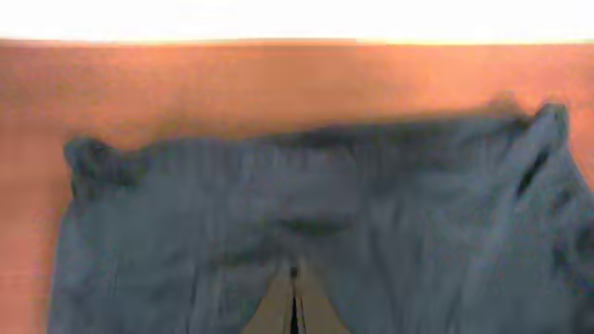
The surface at [125, 21] is how far from the camera? No need to be exact. The depth is 329 mm.
what is distance of the surface at [226, 234] to the camera
No need to be exact. 275 mm, roughly.
what is distance of the surface at [128, 275] to the camera
No need to be exact. The depth is 253 mm.
Compute the depth of the surface at [293, 155] in camera coordinates. No need to be exact. 308 mm.
How far is the surface at [187, 107] from me, looking through this camera? No need to be exact. 313 mm from the camera.
Would you say the surface at [161, 198] lies more than 130 mm from where the camera is? Yes
From this vantage point, how far off is the surface at [554, 111]? No need to be exact. I'd estimate 364 mm.
How far from the surface at [128, 275] is the surface at [226, 234]? No need to be exact. Somewhere around 87 mm.
